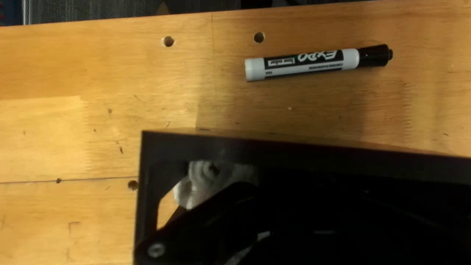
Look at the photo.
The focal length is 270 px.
Width-wise, the marker comes in at 1.6 cm.
The estimate for the length of the marker is 11.8 cm.
